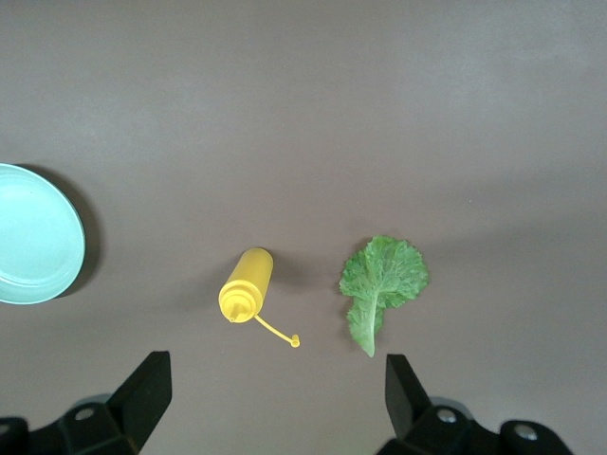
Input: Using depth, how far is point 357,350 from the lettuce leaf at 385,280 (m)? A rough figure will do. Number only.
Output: 0.13
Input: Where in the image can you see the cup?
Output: No cup visible.
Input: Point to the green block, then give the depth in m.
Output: Not found.
